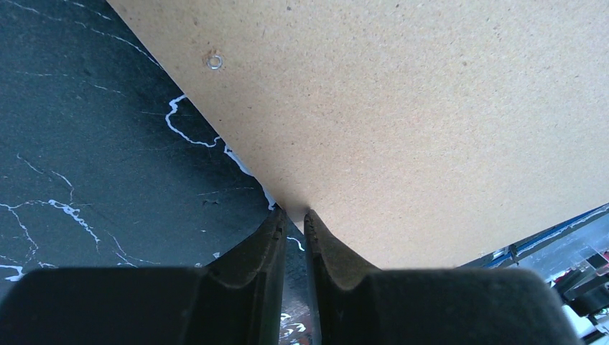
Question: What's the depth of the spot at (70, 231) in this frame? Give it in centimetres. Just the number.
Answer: 11

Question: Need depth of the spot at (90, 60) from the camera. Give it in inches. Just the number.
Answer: 3

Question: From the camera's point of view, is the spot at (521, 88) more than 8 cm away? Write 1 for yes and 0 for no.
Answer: 1

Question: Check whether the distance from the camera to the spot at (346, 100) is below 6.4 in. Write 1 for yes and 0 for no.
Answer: 1

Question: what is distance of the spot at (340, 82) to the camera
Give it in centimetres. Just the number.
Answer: 10

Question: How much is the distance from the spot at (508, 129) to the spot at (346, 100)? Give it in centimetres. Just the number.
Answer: 10

